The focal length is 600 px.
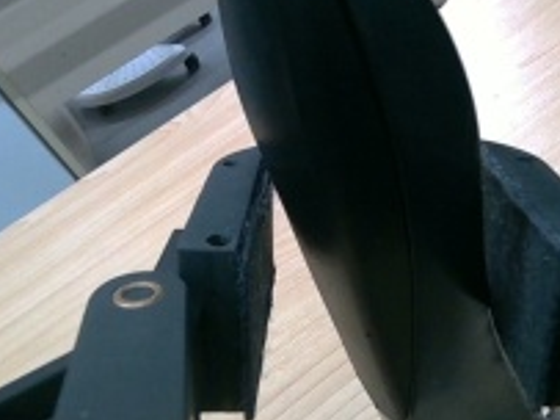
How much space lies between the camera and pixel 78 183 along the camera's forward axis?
58.5cm

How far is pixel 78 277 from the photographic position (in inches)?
18.88

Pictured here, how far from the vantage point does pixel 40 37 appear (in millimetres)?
1405

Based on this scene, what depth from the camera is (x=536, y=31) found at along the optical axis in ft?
1.474

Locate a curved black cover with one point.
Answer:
[348,145]

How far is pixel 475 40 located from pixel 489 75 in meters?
0.055

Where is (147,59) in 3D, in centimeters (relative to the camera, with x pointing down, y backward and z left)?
(-50.5, -199.7, 44.2)

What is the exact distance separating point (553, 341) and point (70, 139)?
1.743 m

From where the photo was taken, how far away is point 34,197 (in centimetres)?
151.5

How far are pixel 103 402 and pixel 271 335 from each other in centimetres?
31.1

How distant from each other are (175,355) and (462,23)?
1.649ft

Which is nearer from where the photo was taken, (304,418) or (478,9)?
(304,418)

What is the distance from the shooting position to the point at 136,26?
4.961ft

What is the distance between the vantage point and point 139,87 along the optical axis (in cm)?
199.2

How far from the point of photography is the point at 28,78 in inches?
56.64

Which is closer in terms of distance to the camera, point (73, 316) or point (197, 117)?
point (73, 316)

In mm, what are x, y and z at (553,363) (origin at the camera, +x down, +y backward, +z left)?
(19, -75, -34)
